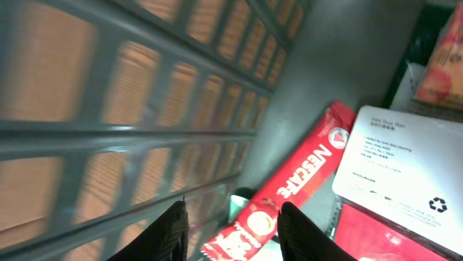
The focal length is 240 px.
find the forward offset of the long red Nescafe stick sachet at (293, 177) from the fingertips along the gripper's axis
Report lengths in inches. 3.2 inches
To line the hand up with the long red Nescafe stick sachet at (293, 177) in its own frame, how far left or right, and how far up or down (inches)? right by 1.9 inches / down by 1.8 inches
